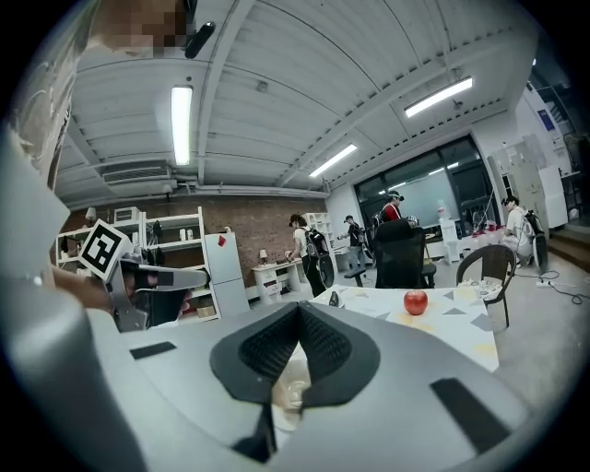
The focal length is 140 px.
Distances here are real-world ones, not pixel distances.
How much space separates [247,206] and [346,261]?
122.44 inches

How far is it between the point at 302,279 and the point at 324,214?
85.32 inches

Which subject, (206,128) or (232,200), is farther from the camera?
(232,200)

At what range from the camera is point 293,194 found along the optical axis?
148.02 inches

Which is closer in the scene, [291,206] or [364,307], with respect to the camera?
[364,307]

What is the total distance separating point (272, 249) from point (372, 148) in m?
3.49

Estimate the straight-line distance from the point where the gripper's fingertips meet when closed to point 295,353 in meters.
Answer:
0.35

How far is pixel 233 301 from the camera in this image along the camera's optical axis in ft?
7.20

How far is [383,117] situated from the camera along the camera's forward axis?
5.990 feet

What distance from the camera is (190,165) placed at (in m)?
2.10

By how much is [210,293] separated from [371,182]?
4.94 m

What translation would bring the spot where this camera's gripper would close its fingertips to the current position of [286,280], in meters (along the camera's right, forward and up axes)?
(-0.306, 3.155, -1.064)

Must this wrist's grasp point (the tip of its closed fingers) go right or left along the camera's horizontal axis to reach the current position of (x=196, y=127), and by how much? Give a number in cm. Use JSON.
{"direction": "left", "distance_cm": 145.3}

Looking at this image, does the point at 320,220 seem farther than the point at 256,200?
Yes

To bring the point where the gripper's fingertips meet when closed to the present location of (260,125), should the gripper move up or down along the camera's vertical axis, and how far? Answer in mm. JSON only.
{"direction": "up", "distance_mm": 1718}

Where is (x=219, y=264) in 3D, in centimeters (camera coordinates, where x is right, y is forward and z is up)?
(-135.8, 217.7, -50.9)

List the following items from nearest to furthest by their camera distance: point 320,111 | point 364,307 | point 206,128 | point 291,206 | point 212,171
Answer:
point 364,307 → point 206,128 → point 320,111 → point 212,171 → point 291,206

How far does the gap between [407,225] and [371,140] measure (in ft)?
8.31

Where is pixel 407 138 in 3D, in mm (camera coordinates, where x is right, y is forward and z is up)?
(2560, 2403, 2259)

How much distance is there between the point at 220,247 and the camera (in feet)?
7.30

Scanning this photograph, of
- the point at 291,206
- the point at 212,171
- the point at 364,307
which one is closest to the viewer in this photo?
the point at 364,307

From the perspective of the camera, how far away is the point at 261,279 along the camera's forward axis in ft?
8.65

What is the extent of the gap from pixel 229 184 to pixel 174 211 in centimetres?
144.7

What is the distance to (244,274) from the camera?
2.95 m

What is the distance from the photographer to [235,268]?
232.2 centimetres

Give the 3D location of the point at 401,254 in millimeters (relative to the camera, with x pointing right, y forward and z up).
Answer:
(902, 1067, -181)

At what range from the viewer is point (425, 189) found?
2.65m
